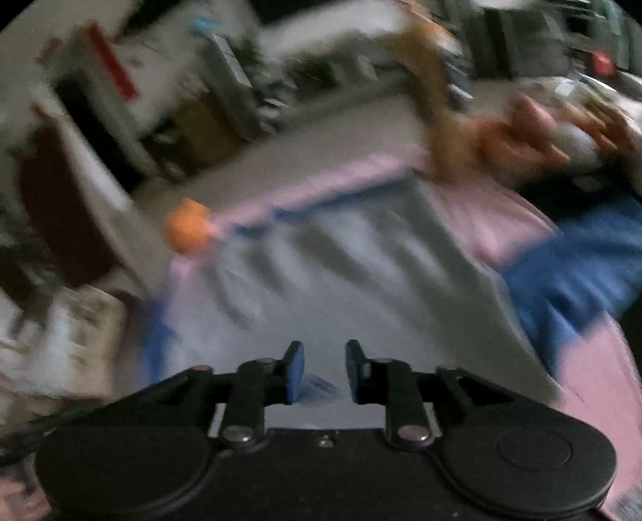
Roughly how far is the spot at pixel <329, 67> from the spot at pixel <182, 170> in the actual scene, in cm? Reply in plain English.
In the real scene, the spot at pixel <329, 67> and the spot at pixel <182, 170> are separated by 148.4 centimetres, point to point.
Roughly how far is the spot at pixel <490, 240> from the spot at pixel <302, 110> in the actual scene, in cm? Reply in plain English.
In the real scene, the spot at pixel <490, 240> and the spot at pixel <302, 110> are separated by 221.5 centimetres, point to point.
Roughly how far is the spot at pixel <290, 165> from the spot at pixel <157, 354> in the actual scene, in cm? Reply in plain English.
In the real scene, the spot at pixel <290, 165> and the spot at pixel <157, 354> are separated by 150.3 centimetres, point to point.
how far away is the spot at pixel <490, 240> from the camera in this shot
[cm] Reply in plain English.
The range from the camera to the spot at pixel <490, 240> is 34.7 centimetres.
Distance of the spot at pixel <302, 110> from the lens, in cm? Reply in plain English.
Seen from the camera, the spot at pixel <302, 110> lies at a depth of 211.1 centimetres.
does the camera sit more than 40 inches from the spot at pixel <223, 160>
Yes
